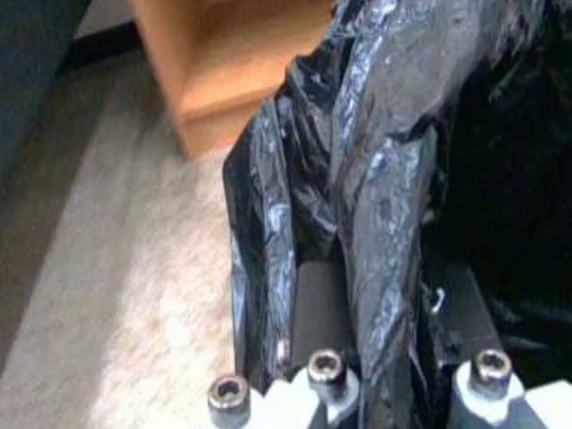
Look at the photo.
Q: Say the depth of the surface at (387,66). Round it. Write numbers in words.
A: Four inches.
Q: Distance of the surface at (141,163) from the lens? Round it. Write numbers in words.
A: Thirty-three inches.
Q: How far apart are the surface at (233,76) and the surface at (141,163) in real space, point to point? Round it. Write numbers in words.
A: Eight inches.
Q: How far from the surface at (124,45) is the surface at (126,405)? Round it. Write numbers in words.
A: Twenty-nine inches.
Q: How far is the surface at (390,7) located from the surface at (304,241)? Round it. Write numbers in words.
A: Two inches.
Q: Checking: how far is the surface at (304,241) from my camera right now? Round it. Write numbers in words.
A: Five inches.
